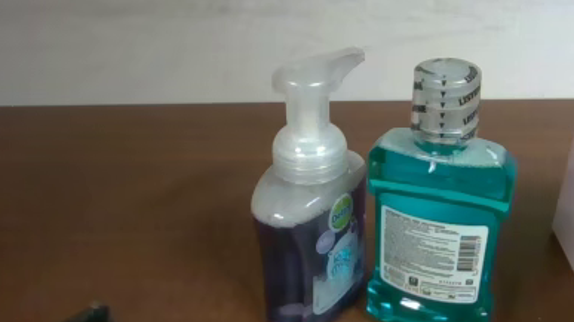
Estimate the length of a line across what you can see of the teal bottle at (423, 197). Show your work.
Real size ≈ 7.2 cm
Endpoints: (369, 190), (509, 209)
Size in pixels = √((509 - 369)² + (209 - 190)²) = 141 px
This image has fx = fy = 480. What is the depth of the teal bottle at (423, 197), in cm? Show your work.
Distance from the camera = focal length × real size / size in pixels = 480 × 7.2 / 141 = 24.5 cm
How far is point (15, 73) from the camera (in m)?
0.623
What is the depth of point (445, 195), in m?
0.239
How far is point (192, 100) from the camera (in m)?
0.642
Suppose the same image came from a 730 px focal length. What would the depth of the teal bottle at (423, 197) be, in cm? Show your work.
Distance from the camera = focal length × real size / size in pixels = 730 × 7.2 / 141 = 37.3 cm
